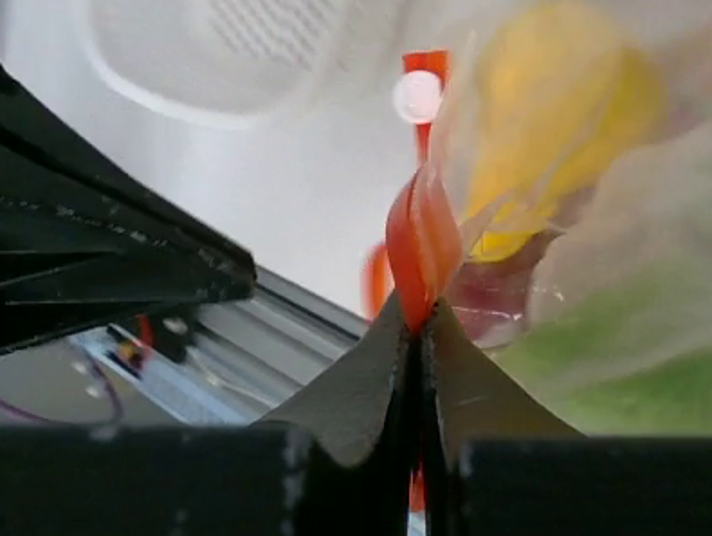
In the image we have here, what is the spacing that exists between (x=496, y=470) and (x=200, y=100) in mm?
497

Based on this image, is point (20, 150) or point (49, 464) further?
point (20, 150)

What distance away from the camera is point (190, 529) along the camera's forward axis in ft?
0.107

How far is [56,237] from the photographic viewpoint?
18.1cm

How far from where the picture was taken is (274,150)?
50.9cm

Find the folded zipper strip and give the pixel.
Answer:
(420, 239)

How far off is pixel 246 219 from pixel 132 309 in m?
0.328

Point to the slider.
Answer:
(415, 96)

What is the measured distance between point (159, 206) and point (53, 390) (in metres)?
0.530

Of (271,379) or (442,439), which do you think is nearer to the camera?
(442,439)

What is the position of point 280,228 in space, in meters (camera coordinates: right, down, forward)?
(-0.054, -0.031, 0.512)

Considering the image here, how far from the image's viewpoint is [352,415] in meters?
0.091

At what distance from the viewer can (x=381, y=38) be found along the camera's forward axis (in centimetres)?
43.9

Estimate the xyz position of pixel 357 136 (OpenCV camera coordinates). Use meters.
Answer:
(0.001, -0.089, 0.465)

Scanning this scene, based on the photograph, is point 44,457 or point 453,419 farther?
point 453,419

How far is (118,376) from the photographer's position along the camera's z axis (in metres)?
0.615

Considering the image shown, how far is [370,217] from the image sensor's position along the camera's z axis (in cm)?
46.5

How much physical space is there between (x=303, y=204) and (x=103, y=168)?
31.2 centimetres

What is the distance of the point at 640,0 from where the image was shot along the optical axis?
34.9 centimetres
